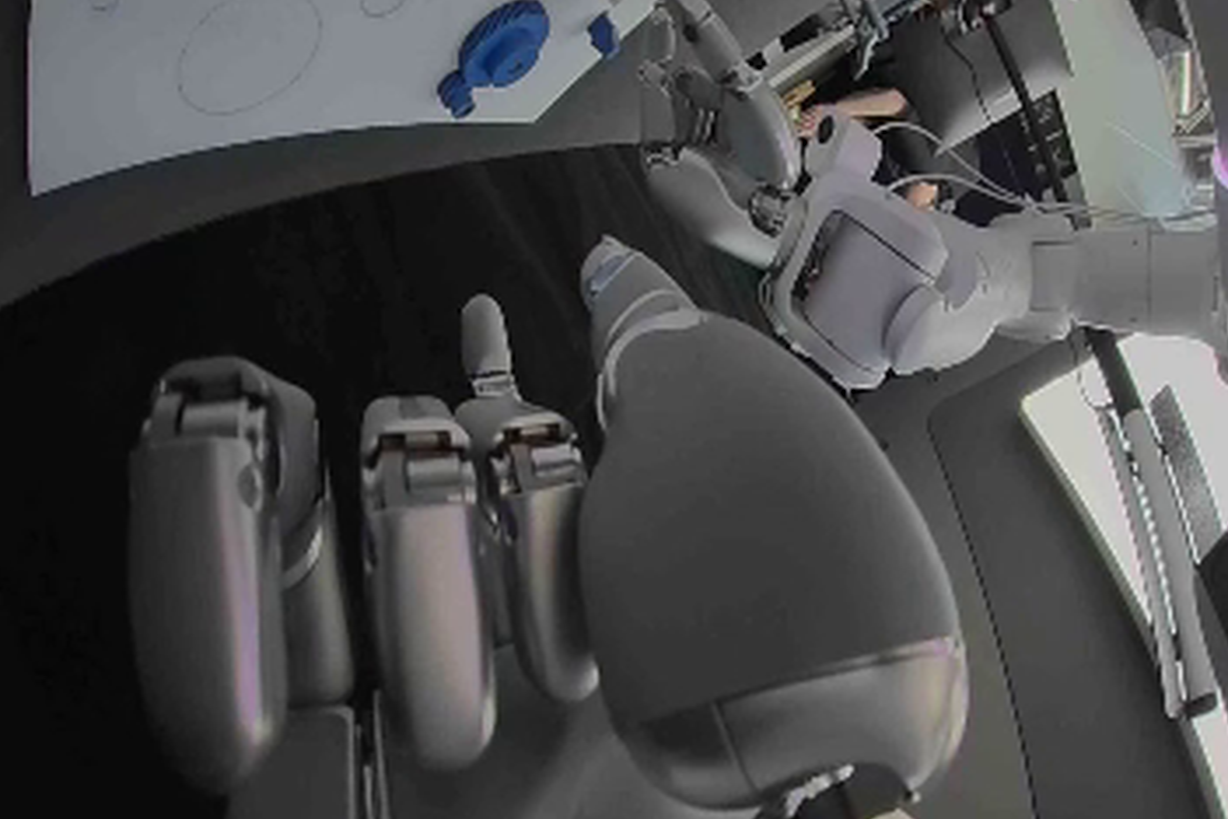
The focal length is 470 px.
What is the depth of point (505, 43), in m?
0.253
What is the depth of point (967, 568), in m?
1.372
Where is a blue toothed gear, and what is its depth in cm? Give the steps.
Pixel: (502, 47)
Endpoints: (445, 105), (541, 9)
Apparent span = sqrt((541 - 445)^2 + (105 - 9)^2) = 136 px
Physical span ≈ 7.7 cm
Depth = focal length * physical span / apparent span = 470 * 7.7 / 136 = 26.6 cm
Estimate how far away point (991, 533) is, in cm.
138.4
